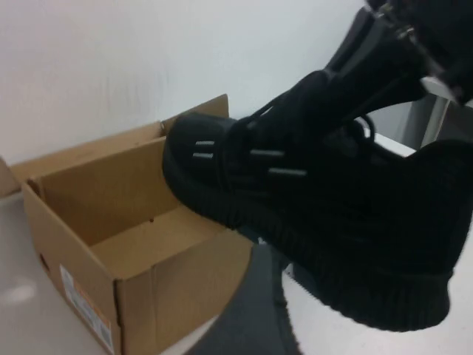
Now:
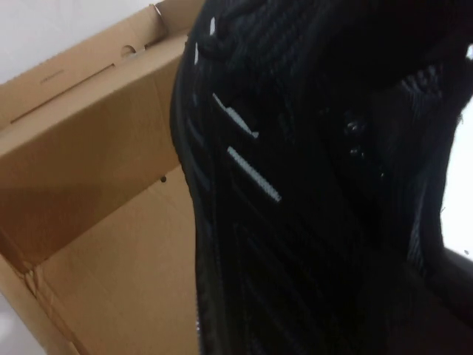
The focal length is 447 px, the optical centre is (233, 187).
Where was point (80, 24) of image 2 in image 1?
[110, 125]
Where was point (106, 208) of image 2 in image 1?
[111, 230]
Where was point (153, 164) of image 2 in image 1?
[147, 207]
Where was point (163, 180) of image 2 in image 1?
[151, 221]
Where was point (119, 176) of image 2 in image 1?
[124, 208]
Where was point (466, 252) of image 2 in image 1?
hidden
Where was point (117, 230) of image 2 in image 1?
[116, 244]
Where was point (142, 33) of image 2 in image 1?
[150, 138]
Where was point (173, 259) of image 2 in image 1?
[152, 264]
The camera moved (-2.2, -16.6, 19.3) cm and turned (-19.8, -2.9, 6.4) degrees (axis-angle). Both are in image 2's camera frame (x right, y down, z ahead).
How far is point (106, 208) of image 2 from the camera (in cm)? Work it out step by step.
Same point in image 1: (111, 230)
Lens distortion: small
With the camera's turn undone = (111, 230) rotated by (19.8, 2.9, -6.4) degrees = (130, 86)
Parallax in y = 86 − 208 = -122 px
Pixels from centre = 86 − 187 = -101 px
Depth = (focal length × move down − pixels from centre × move ahead) ÷ parallax = (447 × (-16.6) − (-101) × 19.3) ÷ (-122) = (-7420.2 − (-1949.3)) ÷ (-122) = -5470.9 ÷ (-122) = 44.8 cm
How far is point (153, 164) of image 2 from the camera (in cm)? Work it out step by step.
Same point in image 1: (147, 207)
Lens distortion: small
With the camera's turn undone = (147, 207) rotated by (19.8, 2.9, -6.4) degrees = (161, 58)
Parallax in y = 58 − 164 = -106 px
Pixels from centre = 58 − 187 = -129 px
Depth = (focal length × move down − pixels from centre × move ahead) ÷ parallax = (447 × (-16.6) − (-129) × 19.3) ÷ (-106) = (-7420.2 − (-2489.7)) ÷ (-106) = -4930.5 ÷ (-106) = 46.5 cm
